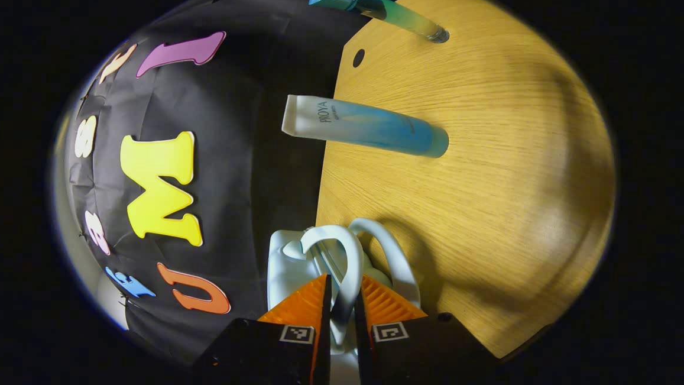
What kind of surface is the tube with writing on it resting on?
It is on a light wood-grain surface.
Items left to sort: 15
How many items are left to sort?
There are 15 items left to sort.
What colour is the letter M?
The letter M is yellow.
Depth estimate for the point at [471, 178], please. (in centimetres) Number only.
11.9
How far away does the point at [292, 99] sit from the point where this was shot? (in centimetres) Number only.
9.7
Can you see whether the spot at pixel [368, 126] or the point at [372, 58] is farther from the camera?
point at [372, 58]
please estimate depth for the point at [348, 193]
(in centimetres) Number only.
32.9
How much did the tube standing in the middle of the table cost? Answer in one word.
Unknown
